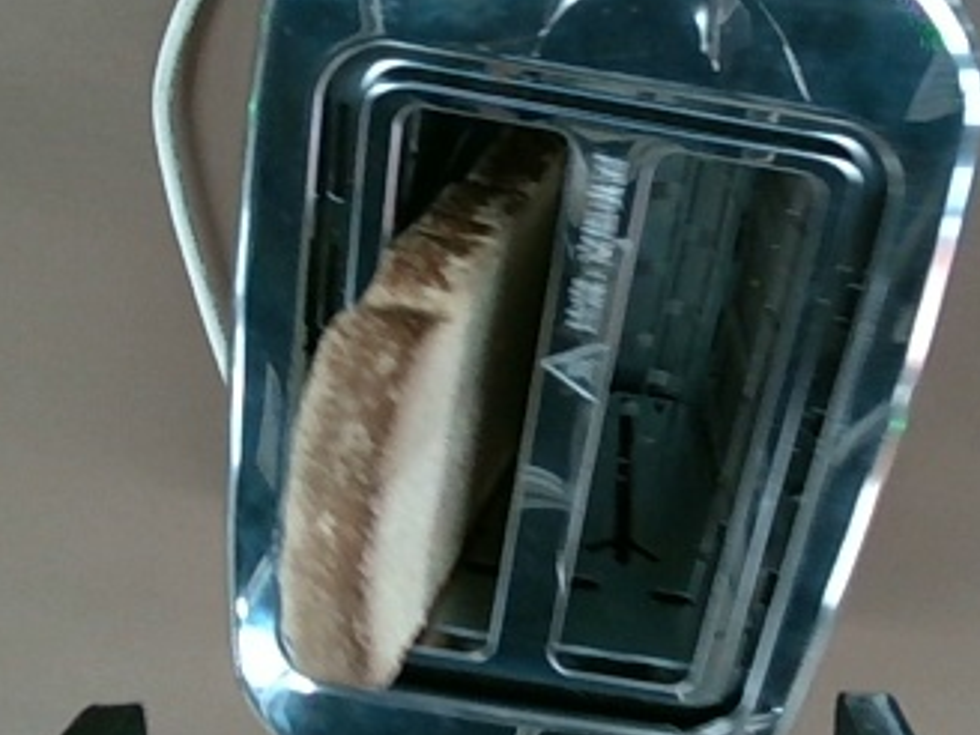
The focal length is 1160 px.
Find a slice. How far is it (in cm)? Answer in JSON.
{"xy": [407, 425], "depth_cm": 22.8}
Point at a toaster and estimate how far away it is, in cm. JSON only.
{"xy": [739, 52], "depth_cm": 22.5}
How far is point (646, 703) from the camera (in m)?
0.30
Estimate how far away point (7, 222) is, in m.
0.45
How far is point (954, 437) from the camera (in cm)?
46.7
